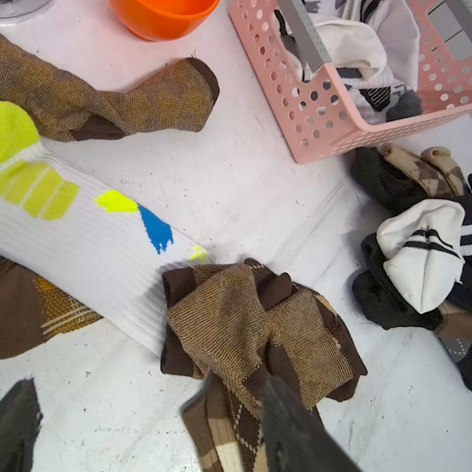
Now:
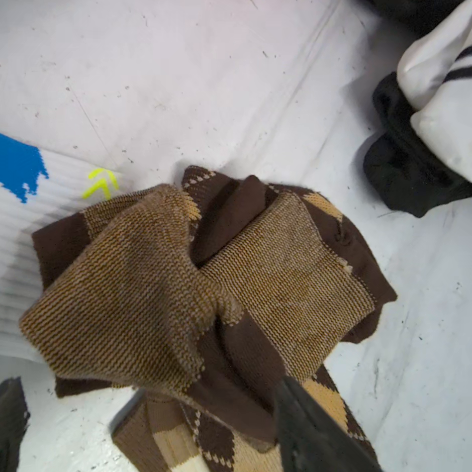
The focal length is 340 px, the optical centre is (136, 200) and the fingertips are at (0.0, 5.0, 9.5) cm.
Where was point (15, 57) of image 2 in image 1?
[160, 171]
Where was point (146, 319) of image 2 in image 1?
[229, 331]
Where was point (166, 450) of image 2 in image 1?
[215, 432]
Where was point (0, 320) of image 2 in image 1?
[137, 318]
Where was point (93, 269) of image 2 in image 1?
[206, 297]
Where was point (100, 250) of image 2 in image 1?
[210, 288]
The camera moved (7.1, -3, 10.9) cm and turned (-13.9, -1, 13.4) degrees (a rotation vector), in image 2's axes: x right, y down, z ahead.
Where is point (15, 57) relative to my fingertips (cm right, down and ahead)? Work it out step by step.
In image 1: (160, 171)
Lens distortion: small
Corrected for the turn = (160, 171) rotated by (13.9, 1, -13.4) degrees = (150, 79)
Shift in x = 150 − 15 = 135 px
Pixels from centre = 150 − 136 = 14 px
Depth = (focal length × move right − pixels from centre × move ahead) / shift = (340 × 7.1 − 14 × 10.9) / 135 = (2414 − 152.6) / 135 = 2261.4 / 135 = 16.8 cm
Right of the camera ≈ -6.0 cm
Down from the camera ≈ -6.6 cm
Offset = (right, down, depth) − fingertips = (-6.0, -6.6, 16.8) − (0.0, 5.0, 9.5) = (-6.0, -11.6, 7.3) cm
Between the fingers? no
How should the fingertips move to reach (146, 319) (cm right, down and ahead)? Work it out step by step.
In image 1: (229, 331)
Lens distortion: small
Corrected for the turn = (229, 331) rotated by (13.9, 1, -13.4) degrees = (248, 220)
Shift in x = 248 − 146 = 102 px
Pixels from centre = 248 − 136 = 112 px
Depth = (focal length × move right − pixels from centre × move ahead) / shift = (340 × 7.1 − 112 × 10.9) / 102 = (2414 − 1220.8) / 102 = 1193.2 / 102 = 11.7 cm
Right of the camera ≈ 0.3 cm
Down from the camera ≈ 3.8 cm
Offset = (right, down, depth) − fingertips = (0.3, 3.8, 11.7) − (0.0, 5.0, 9.5) = (0.3, -1.2, 2.2) cm
Between the fingers? no
